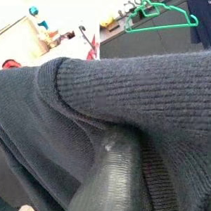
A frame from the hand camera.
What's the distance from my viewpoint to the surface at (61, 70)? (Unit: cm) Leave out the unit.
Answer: 9.2
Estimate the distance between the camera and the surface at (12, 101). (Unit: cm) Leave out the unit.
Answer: 14.3
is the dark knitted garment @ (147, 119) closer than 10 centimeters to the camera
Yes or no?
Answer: Yes
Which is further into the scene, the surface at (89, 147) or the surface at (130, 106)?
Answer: surface at (89, 147)
